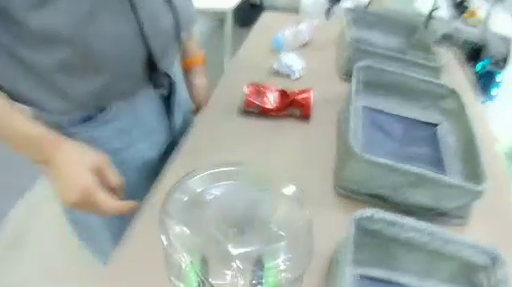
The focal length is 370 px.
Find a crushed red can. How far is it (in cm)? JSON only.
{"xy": [270, 101], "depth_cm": 61.3}
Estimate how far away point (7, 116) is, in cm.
39.2
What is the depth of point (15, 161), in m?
1.921
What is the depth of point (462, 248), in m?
0.359
